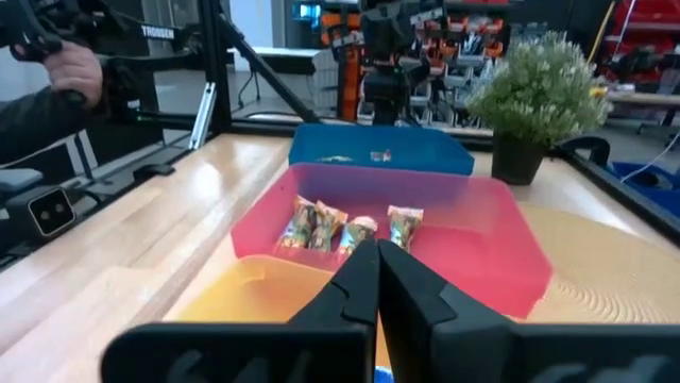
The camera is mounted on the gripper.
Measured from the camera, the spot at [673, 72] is 2.63 m away.
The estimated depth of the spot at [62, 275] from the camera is 0.34 m.
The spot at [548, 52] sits 0.49 m from the camera.
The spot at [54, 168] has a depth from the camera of 2.35 m.
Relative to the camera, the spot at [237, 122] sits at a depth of 0.83 m.
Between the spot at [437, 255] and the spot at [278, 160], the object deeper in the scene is the spot at [278, 160].
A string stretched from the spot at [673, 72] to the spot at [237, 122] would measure 3.44 m.
